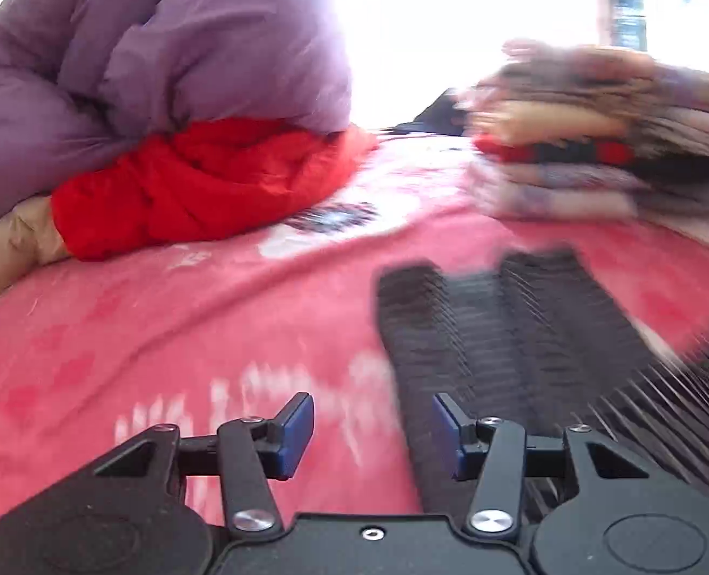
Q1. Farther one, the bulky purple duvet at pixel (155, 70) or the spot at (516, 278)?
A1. The bulky purple duvet at pixel (155, 70).

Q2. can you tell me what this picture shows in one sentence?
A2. a two-fingered gripper is over a pink patterned bedspread with a dark ribbed piece of fabric on it, a purple and red pile of bedding at the back left, and a stack of folded fabrics at the back right.

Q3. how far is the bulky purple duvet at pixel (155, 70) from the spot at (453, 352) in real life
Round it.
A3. 19 inches.

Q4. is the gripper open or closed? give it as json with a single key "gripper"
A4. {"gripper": "open"}

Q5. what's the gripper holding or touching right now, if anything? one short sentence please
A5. it doesn't look like the gripper is holding anything.

